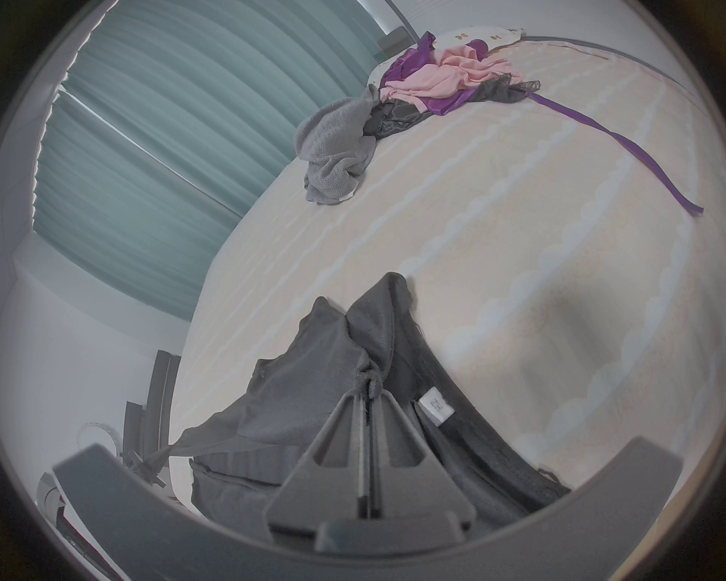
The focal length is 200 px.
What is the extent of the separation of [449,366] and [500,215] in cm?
12.4

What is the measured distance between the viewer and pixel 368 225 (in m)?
0.229

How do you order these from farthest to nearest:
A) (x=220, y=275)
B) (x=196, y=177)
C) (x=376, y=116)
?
1. (x=196, y=177)
2. (x=220, y=275)
3. (x=376, y=116)

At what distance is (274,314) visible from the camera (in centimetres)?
27.3

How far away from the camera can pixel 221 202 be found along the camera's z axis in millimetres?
1250

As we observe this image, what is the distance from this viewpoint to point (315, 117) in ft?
0.913

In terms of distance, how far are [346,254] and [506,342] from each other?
182 mm

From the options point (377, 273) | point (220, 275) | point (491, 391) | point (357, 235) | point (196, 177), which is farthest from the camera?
point (196, 177)

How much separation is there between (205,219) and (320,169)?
1649mm

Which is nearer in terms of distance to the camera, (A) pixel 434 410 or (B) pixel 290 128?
(A) pixel 434 410

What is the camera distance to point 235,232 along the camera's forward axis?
104.5 cm

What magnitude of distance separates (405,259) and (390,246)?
0.087 ft

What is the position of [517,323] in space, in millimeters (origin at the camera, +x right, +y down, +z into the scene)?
(95, 20, 100)

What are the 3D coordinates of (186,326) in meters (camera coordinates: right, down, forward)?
(-2.230, 0.454, 1.948)

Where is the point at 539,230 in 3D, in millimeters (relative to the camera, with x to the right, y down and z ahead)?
(129, -44, 109)

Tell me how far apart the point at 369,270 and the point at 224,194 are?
1.637 metres

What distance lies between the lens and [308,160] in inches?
10.88

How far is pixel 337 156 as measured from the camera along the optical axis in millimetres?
263

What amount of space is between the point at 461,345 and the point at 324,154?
315 millimetres

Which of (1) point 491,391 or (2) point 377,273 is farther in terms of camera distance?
(2) point 377,273

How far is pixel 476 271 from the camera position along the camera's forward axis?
130mm

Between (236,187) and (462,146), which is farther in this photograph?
(236,187)

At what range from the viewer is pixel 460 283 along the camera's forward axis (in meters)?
0.134
